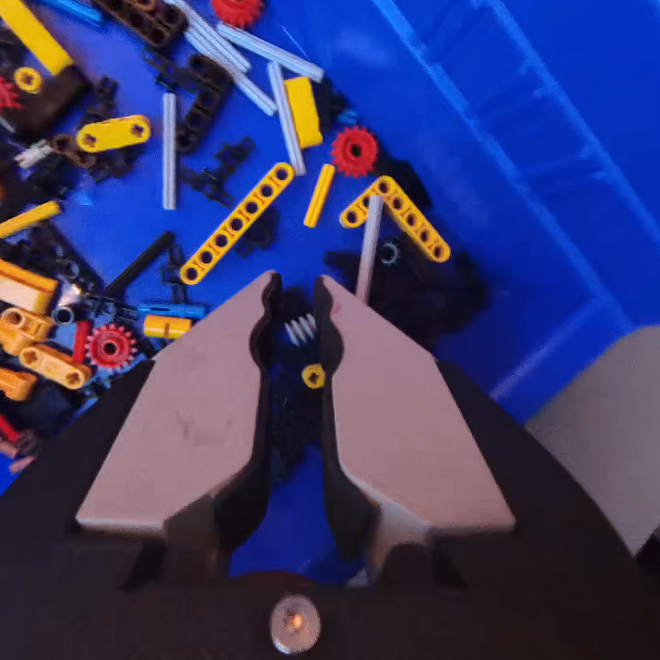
### Where along the depth axis is the spot at pixel (99, 304), counting from the camera?
6.0 inches

### which is deeper the spot at pixel (610, 133) or the spot at pixel (330, 14)
the spot at pixel (330, 14)

### How far away does the spot at pixel (372, 515) sit from the point where this was shot?
2.8 inches

### In this photo, does the spot at pixel (8, 450) lie less than 10 inches from the point the shot was taken from?
yep

### How far does the spot at pixel (95, 67) lie from the point of view of this shot?
5.7 inches

### How far is the spot at pixel (78, 132) from where the picture was taken?
5.4 inches

